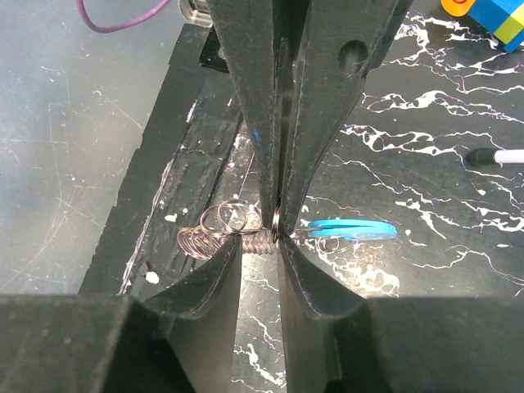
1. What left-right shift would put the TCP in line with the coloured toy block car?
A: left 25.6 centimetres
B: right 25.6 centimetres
B
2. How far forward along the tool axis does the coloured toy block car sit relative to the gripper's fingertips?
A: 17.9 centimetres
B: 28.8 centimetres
B
